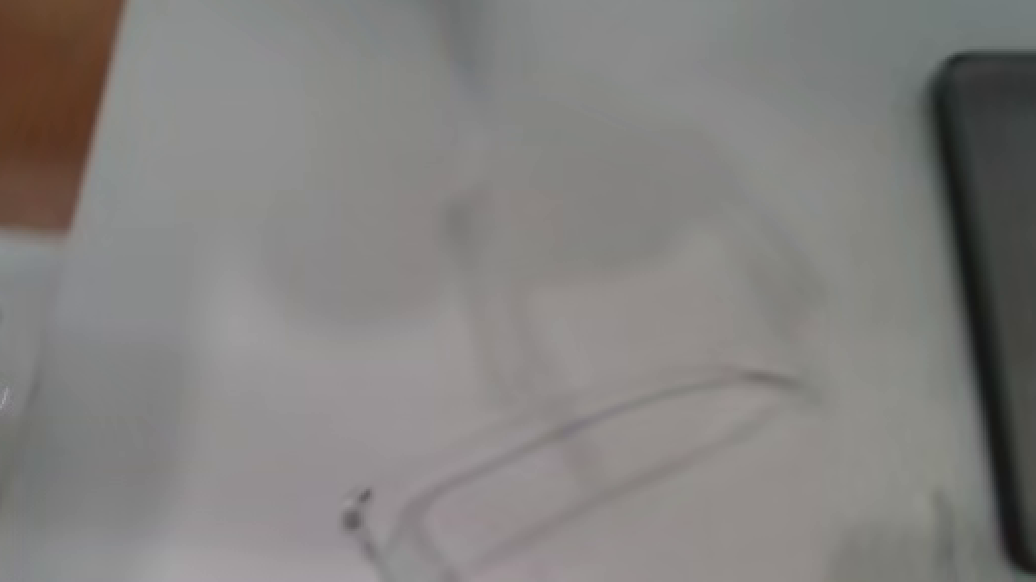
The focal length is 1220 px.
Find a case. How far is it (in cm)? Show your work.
Pixel: (1014, 308)
Edge pixels: (1004, 51), (1004, 546)
Size in the image = 546 - 51 = 495 px
Physical size ≈ 15.8 cm
Distance from the camera = focal length * physical size / size in the image = 1220 * 15.8 / 495 = 38.9 cm
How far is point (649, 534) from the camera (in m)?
0.36
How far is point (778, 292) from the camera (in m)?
0.39
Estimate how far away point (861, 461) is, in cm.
37.3
